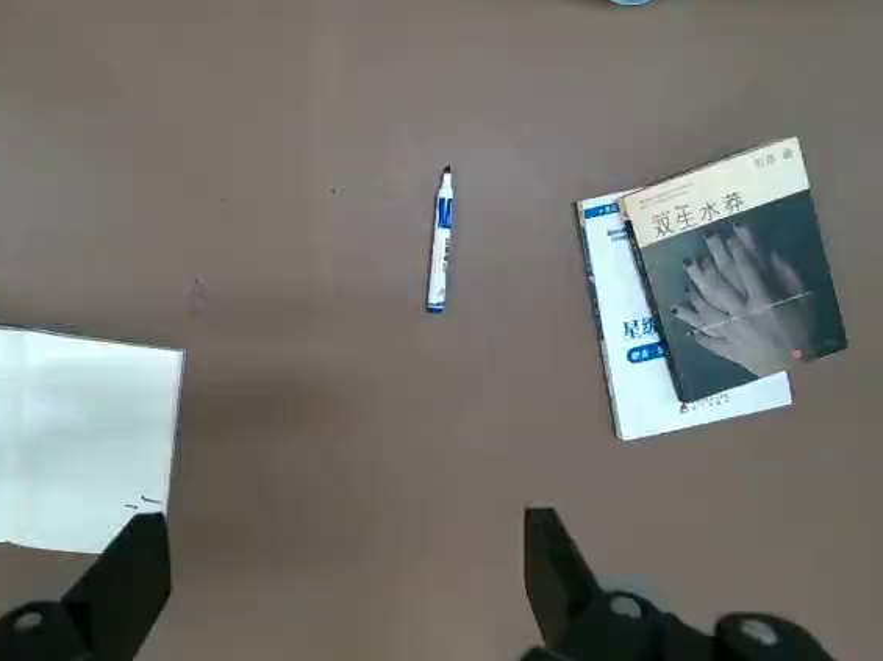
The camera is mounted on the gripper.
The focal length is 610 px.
tool-frame up/down offset to the marker @ 443,203 (mm) ... 97 up
left/right shift for the marker @ 443,203 (mm) ... 61 right
